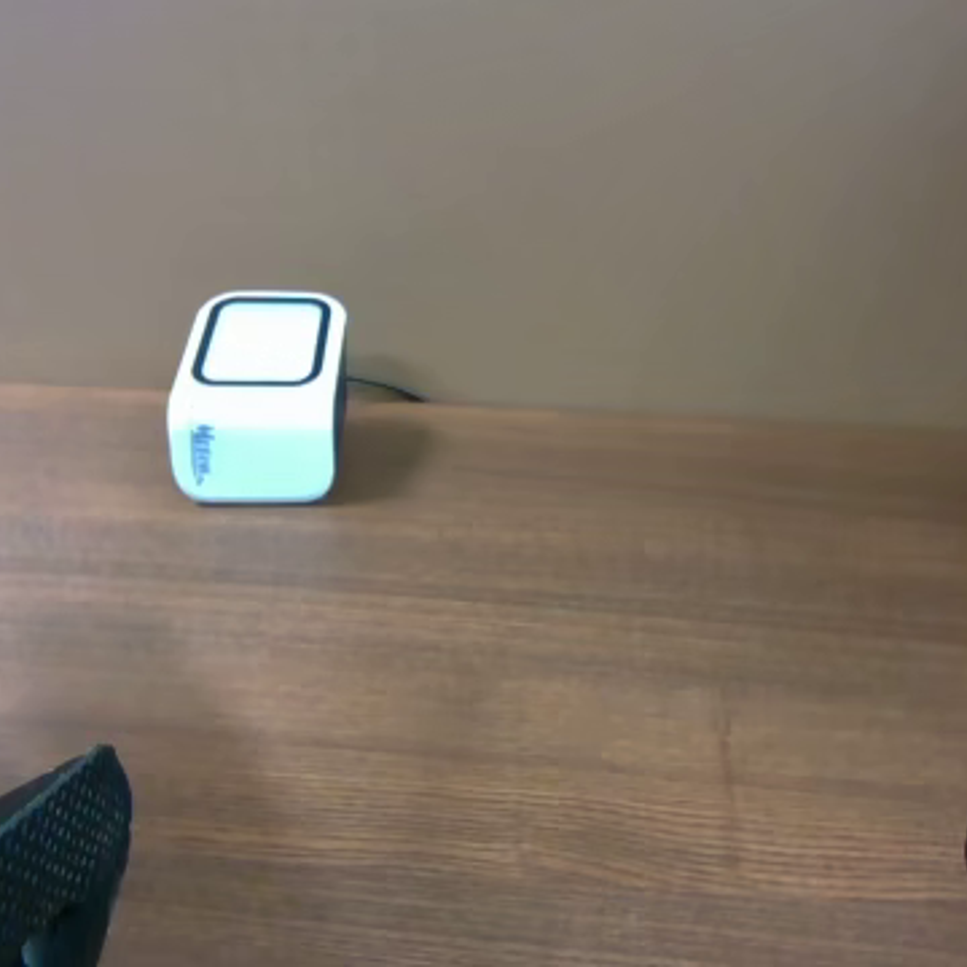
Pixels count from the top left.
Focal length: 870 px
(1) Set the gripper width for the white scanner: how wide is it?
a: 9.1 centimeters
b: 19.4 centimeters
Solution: a
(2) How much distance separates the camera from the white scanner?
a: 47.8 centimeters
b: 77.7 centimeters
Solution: a
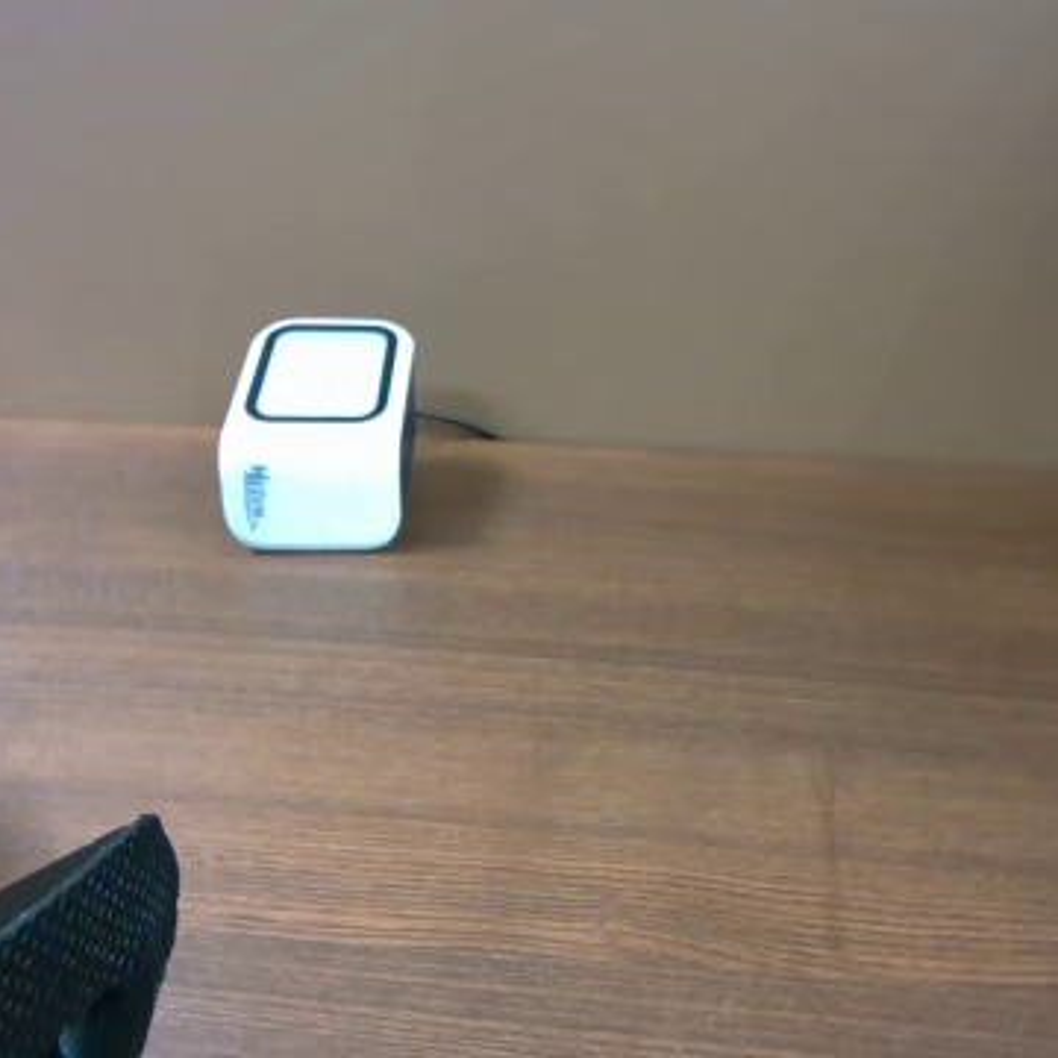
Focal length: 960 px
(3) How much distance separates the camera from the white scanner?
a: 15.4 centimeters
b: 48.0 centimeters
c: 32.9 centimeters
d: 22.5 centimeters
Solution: b
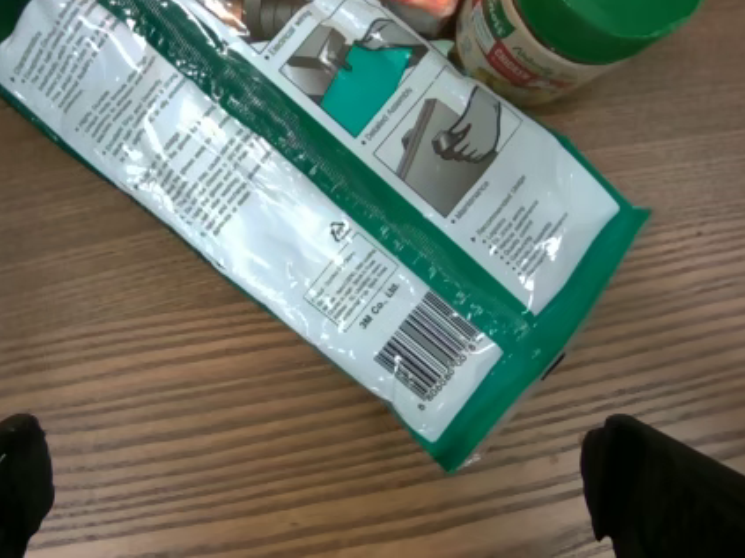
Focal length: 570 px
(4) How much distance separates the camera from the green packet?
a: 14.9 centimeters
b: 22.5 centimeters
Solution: b
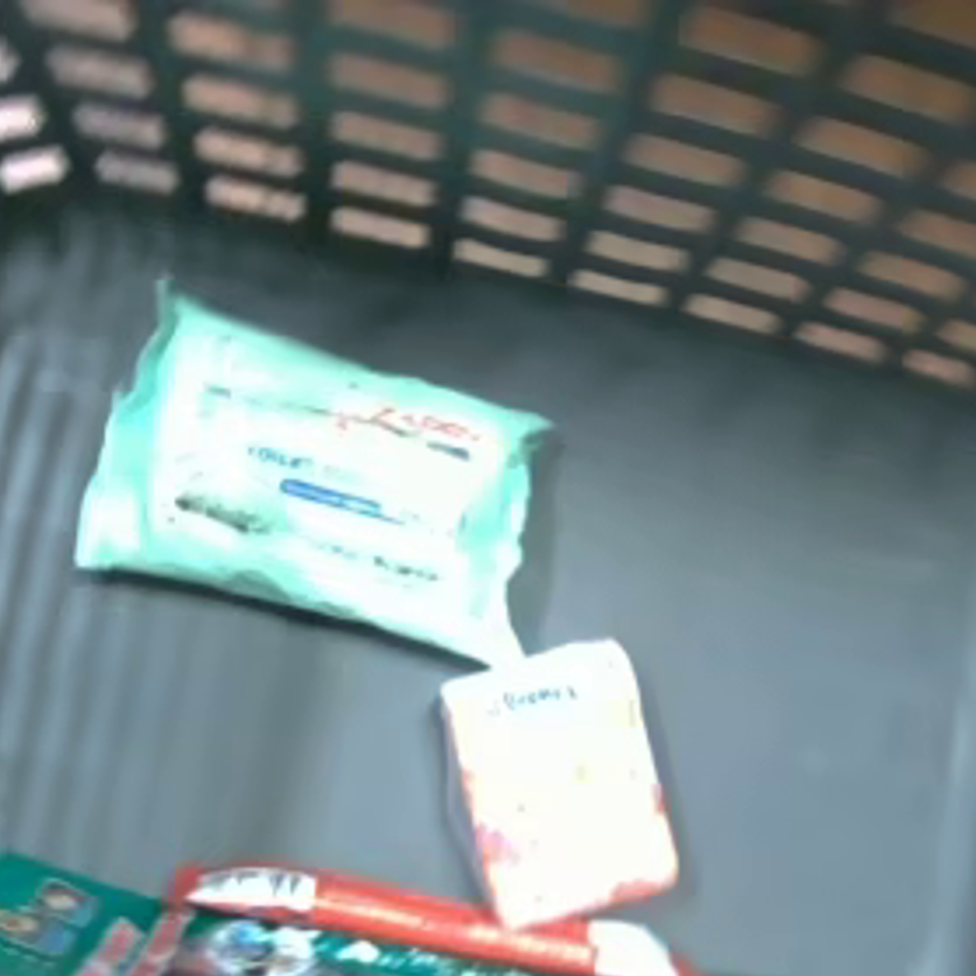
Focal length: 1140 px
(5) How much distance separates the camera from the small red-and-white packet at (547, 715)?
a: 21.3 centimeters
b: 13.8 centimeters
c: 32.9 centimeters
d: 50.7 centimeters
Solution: c
